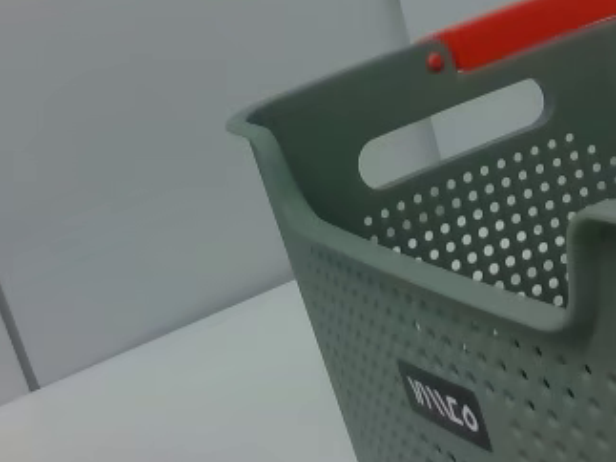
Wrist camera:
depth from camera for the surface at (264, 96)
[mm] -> roughly 893 millimetres
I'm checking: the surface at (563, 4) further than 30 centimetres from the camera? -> yes
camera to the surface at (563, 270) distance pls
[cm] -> roughly 63.5 centimetres
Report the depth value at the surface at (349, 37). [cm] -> roughly 91.0 centimetres
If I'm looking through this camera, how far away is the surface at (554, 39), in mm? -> roughly 613 millimetres
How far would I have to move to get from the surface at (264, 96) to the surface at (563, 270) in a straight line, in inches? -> roughly 13.2 inches
